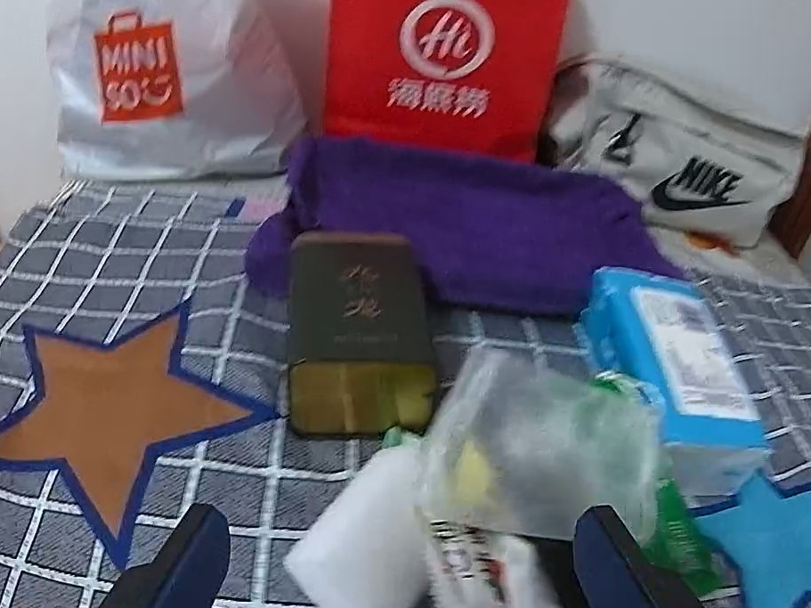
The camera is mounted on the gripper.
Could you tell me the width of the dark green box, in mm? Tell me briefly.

About 76 mm.

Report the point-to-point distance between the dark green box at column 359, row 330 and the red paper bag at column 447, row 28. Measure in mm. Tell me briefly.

About 350 mm, straight-line.

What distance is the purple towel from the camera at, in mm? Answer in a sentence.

The camera is 489 mm from the purple towel.

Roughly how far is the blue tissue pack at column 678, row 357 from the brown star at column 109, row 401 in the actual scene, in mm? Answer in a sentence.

It comes to 352 mm.

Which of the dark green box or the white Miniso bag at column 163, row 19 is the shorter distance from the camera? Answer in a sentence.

The dark green box sits closer.

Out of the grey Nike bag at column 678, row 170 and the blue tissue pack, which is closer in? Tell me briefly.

the blue tissue pack

